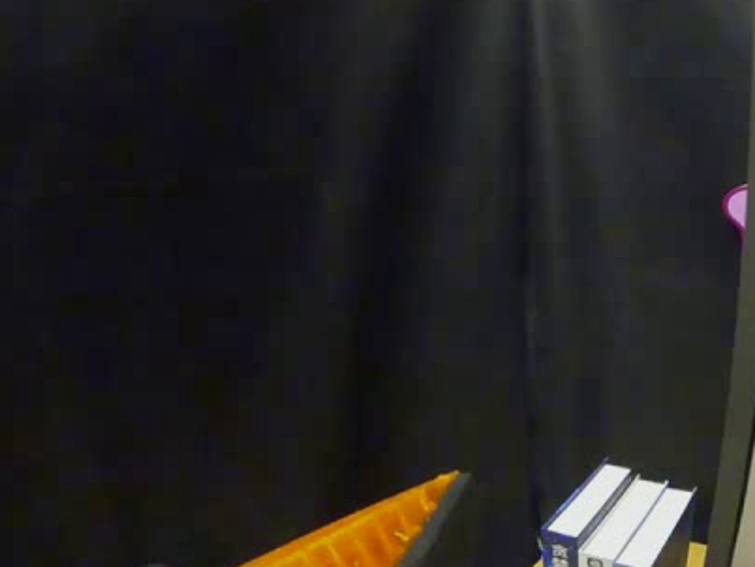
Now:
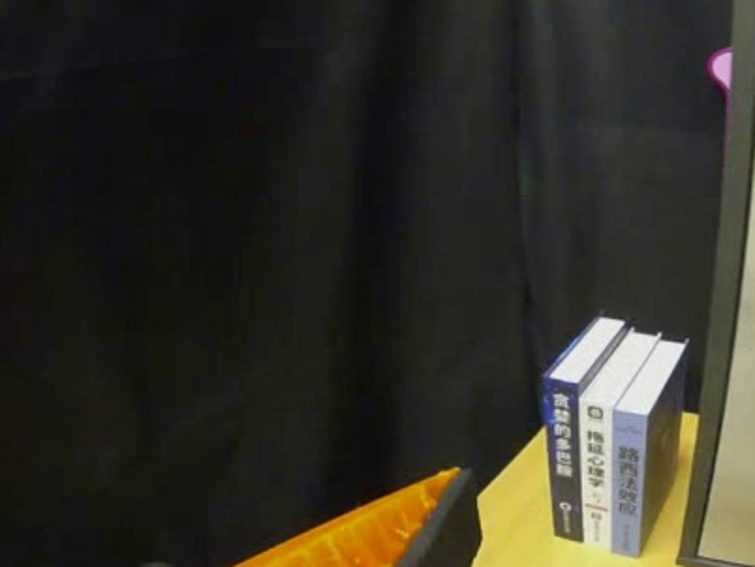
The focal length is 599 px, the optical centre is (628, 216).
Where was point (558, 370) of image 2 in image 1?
[558, 522]
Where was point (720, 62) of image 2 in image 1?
[735, 201]
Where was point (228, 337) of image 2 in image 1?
[214, 466]
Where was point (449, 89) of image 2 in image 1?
[454, 215]
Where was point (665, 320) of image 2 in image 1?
[673, 466]
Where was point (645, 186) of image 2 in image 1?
[656, 318]
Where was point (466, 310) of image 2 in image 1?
[467, 439]
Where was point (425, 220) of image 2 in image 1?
[425, 350]
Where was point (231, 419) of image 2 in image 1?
[218, 543]
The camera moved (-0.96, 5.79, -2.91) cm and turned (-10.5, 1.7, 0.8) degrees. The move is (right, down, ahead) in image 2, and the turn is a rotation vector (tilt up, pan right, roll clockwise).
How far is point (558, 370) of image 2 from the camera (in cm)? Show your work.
Match in image 1: (558, 522)
Lens distortion: too large to triangulate
Depth by eye ≈ 57.6 cm
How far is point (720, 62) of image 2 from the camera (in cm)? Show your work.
Match in image 1: (735, 201)
Lens distortion: too large to triangulate
Depth by eye ≈ 78.4 cm
